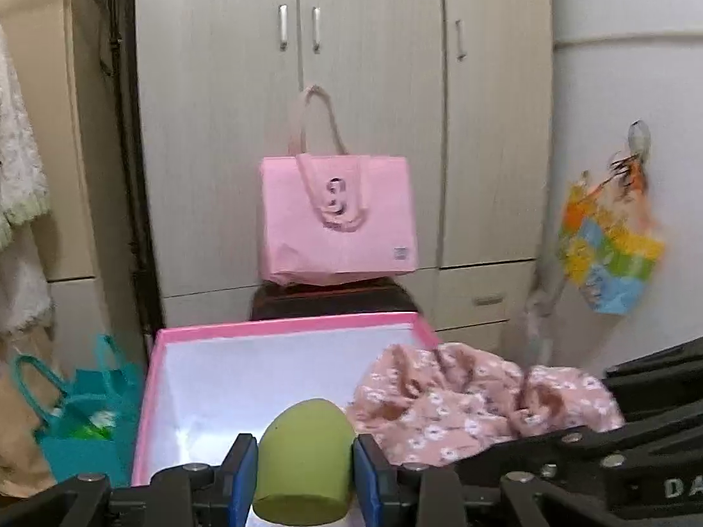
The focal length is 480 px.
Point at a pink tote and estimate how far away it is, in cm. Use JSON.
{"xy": [339, 217], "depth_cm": 96.5}
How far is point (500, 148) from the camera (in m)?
1.093
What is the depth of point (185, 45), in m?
0.843
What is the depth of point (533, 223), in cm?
121.5
